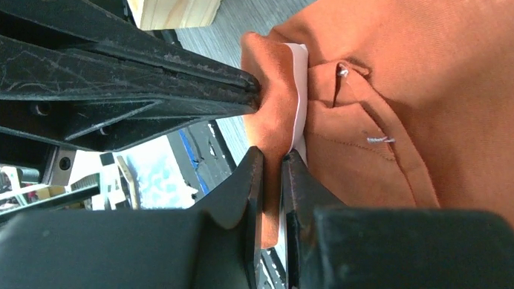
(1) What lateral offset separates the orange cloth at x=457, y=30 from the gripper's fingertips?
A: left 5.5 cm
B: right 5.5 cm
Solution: B
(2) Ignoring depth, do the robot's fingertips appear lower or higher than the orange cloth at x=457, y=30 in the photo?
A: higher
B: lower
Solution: B
